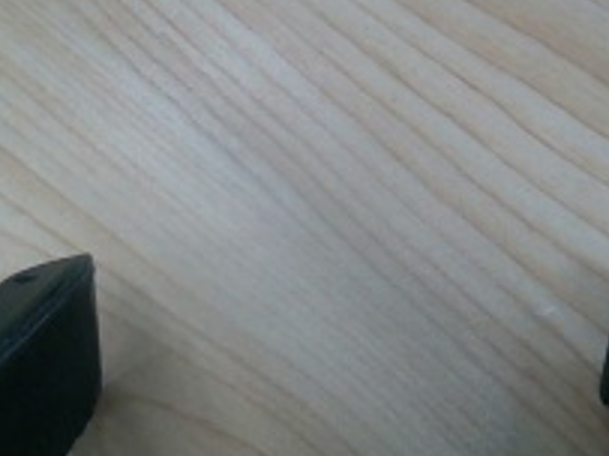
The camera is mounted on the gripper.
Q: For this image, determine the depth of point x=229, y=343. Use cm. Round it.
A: The distance from the camera to point x=229, y=343 is 11 centimetres.
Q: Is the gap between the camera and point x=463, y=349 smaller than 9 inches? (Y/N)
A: Y
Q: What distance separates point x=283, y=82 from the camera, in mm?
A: Along the camera's viewing axis, point x=283, y=82 is 133 millimetres out.
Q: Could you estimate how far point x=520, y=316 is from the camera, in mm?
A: The z-distance from the camera to point x=520, y=316 is 113 millimetres.
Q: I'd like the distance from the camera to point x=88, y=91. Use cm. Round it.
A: Measured from the camera, point x=88, y=91 is 13 centimetres away.
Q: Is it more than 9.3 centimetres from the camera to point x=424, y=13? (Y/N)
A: Y
